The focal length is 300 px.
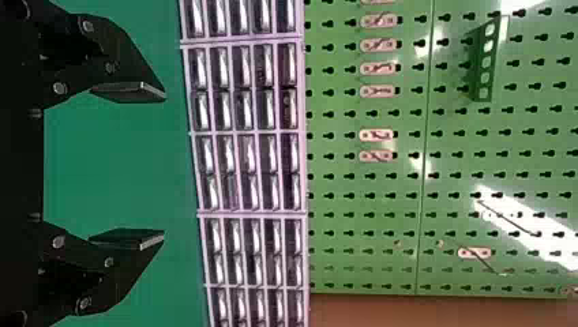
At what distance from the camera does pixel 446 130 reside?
67.1 cm

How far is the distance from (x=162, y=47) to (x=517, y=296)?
97.7cm

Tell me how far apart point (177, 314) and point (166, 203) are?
0.676 feet

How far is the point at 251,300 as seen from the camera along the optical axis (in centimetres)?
63.3

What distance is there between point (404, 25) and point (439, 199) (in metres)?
0.409

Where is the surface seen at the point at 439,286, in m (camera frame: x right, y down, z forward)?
(0.382, 0.309, 0.748)

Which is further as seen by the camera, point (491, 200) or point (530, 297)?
point (530, 297)

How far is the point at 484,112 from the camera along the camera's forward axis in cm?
65.7

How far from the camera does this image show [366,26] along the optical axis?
64.3 centimetres

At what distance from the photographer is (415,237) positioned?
2.395 ft

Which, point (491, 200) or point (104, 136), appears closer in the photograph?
point (104, 136)

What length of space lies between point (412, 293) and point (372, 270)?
0.394ft

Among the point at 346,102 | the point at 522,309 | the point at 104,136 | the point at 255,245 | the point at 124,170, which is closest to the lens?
the point at 104,136

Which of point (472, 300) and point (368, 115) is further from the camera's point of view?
point (472, 300)

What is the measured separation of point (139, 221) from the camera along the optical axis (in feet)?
1.405

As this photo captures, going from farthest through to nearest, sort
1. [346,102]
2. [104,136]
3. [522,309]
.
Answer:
[522,309], [346,102], [104,136]

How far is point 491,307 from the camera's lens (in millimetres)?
748

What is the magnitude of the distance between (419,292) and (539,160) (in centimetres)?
42.4

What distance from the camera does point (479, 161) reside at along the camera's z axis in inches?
26.67

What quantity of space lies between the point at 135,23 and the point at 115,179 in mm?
226

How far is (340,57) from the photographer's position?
662 millimetres

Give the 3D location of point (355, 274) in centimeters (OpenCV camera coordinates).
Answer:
(16.9, 28.3, 76.6)

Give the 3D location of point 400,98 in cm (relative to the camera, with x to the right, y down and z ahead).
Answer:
(24.9, -15.4, 66.7)
